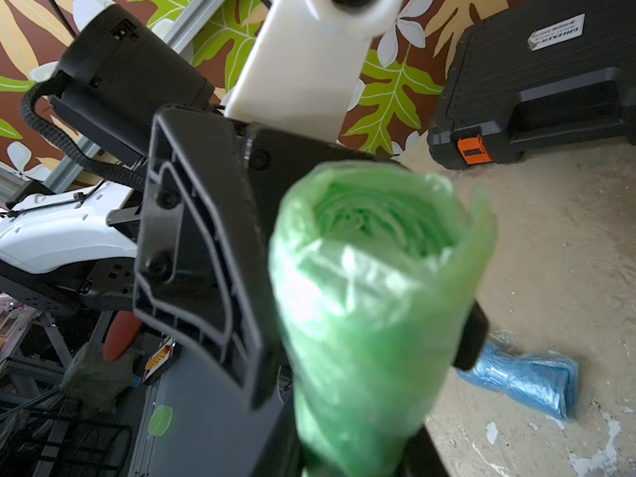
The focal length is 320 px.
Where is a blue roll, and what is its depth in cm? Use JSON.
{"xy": [536, 378], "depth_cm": 29.2}
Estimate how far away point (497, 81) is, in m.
0.469
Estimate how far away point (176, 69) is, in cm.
17.2
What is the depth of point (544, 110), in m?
0.420
